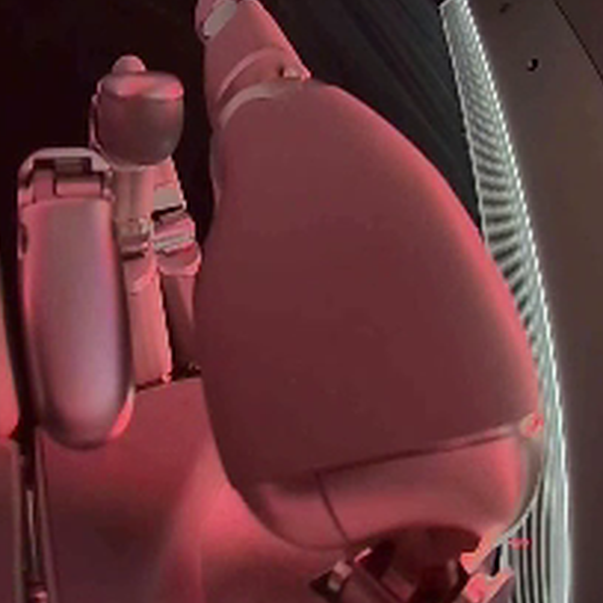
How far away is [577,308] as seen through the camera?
56.51 inches

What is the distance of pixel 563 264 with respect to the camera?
153.0 centimetres

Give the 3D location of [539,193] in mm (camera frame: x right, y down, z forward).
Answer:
(1127, -328, 1704)

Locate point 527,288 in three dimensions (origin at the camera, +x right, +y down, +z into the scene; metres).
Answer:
(0.965, 0.009, 1.616)

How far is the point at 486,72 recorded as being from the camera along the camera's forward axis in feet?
7.147

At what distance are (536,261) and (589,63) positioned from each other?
2.999 feet

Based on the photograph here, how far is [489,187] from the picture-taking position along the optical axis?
1.910 metres

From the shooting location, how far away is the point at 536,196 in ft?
5.611

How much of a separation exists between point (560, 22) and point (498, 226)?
43.78 inches

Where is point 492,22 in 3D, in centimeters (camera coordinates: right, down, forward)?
(135.6, -139.1, 226.5)

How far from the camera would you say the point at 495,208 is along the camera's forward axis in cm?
184.7

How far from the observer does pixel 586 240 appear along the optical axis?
147.5 centimetres

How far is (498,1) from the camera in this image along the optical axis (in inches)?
89.63

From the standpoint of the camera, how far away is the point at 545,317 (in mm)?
1518
